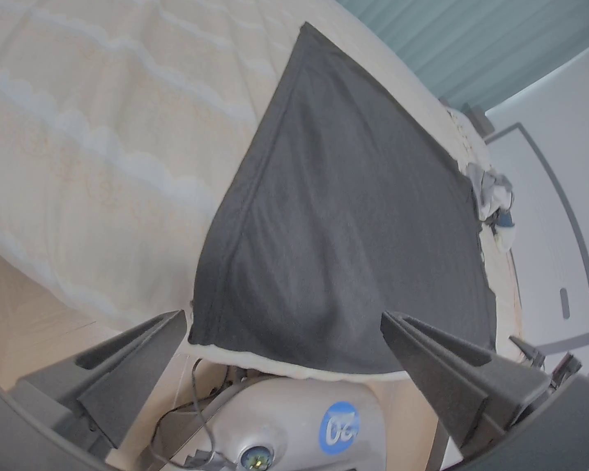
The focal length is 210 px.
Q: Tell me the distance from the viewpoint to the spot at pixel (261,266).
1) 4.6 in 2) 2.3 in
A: 1) 4.6 in
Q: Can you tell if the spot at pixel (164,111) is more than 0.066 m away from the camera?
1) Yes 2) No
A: 1) Yes
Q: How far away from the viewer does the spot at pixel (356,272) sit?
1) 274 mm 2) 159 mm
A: 2) 159 mm
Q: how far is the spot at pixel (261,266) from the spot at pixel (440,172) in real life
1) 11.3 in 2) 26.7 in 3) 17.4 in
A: 3) 17.4 in
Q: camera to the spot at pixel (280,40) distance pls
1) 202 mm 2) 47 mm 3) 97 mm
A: 1) 202 mm
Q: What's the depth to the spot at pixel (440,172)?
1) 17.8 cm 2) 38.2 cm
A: 2) 38.2 cm
